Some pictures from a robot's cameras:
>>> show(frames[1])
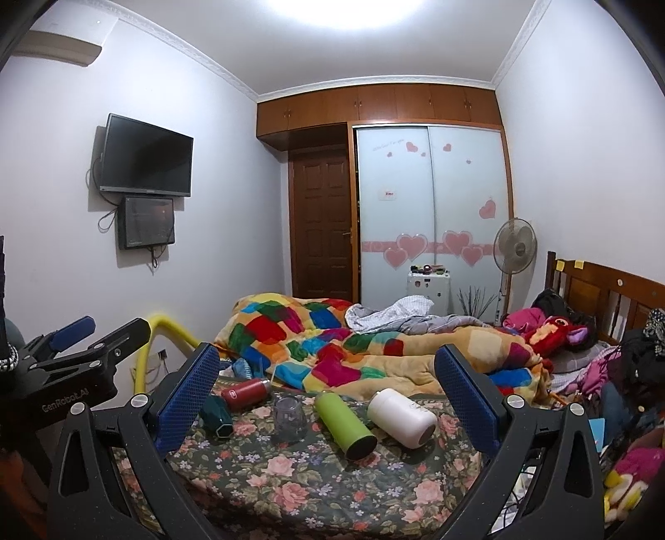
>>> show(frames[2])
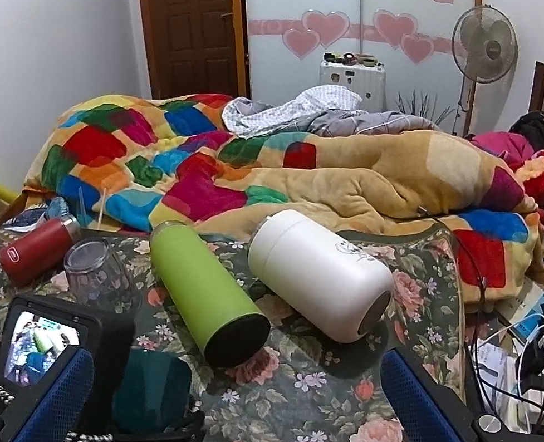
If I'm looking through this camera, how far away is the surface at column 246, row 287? I'd say 0.38 m.
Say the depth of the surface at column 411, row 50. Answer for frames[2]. Roughly 1.86 m from the viewpoint.
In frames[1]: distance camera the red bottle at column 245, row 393 0.55 m or so.
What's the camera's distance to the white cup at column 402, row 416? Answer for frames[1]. It's 0.41 m away.
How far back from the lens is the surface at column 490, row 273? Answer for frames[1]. I'd say 2.06 m.
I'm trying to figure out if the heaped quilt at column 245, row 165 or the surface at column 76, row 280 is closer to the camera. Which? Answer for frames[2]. The surface at column 76, row 280 is closer.
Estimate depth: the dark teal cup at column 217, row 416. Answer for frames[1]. About 0.45 m.
